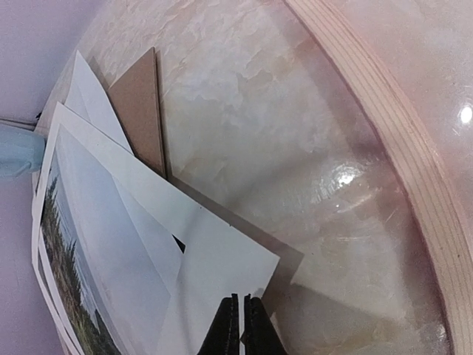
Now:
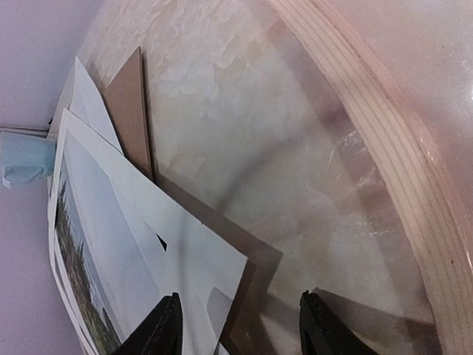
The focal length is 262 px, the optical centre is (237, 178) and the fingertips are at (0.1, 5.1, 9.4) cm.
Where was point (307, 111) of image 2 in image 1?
[333, 127]
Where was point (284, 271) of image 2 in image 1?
[305, 271]
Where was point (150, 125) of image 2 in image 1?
[163, 127]
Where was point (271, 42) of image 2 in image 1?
[299, 60]
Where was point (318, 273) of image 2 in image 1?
[337, 272]
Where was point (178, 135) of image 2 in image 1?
[196, 139]
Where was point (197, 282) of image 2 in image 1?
[219, 282]
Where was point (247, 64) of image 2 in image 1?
[274, 78]
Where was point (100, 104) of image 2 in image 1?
[104, 101]
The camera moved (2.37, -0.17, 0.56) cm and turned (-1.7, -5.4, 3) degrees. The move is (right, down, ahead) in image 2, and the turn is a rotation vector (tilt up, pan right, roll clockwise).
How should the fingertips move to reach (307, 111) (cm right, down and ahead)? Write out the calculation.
Same point in image 1: (333, 127)
Lens distortion: small
Without the rotation = (333, 127) rotated by (1.7, 5.4, -3) degrees = (360, 111)
Shift in x = 360 − 307 = 53 px
Pixels from centre = 360 − 237 = 123 px
Depth = (focal length × move right − pixels from centre × move ahead) / shift = (262 × 2.37 − 123 × 0.56) / 53 = (620.94 − 68.88) / 53 = 552.06 / 53 = 10.4 cm
Right of the camera ≈ 2.9 cm
Down from the camera ≈ -2.8 cm
Offset = (right, down, depth) − fingertips = (2.9, -2.8, 10.4) − (0.1, 5.1, 9.4) = (2.8, -7.9, 1.0) cm
Between the fingers? no
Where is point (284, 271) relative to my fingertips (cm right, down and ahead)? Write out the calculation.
Same point in image 1: (305, 271)
Lens distortion: small
Without the rotation = (305, 271) rotated by (1.7, 5.4, -3) degrees = (336, 261)
Shift in x = 336 − 284 = 52 px
Pixels from centre = 336 − 237 = 99 px
Depth = (focal length × move right − pixels from centre × move ahead) / shift = (262 × 2.37 − 99 × 0.56) / 52 = (620.94 − 55.44) / 52 = 565.5 / 52 = 10.9 cm
Right of the camera ≈ 2.1 cm
Down from the camera ≈ 4.1 cm
Offset = (right, down, depth) − fingertips = (2.1, 4.1, 10.9) − (0.1, 5.1, 9.4) = (2.0, -1.0, 1.5) cm
Between the fingers? no
